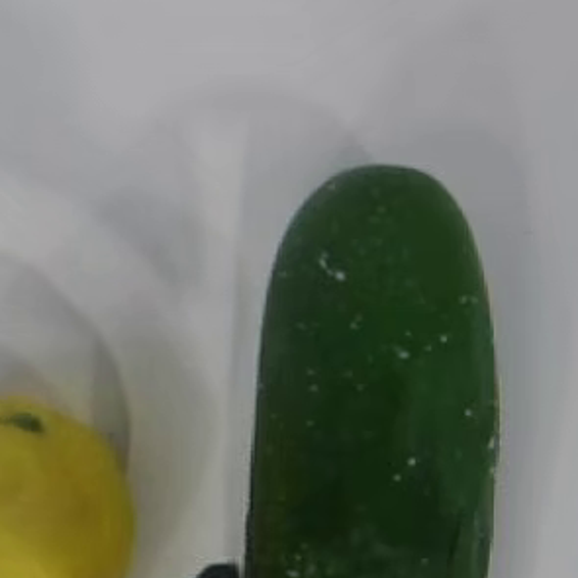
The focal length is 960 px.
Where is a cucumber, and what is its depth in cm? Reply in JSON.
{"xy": [369, 526], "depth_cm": 14.9}
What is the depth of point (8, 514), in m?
0.149
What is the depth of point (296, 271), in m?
0.149
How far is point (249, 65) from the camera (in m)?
0.171
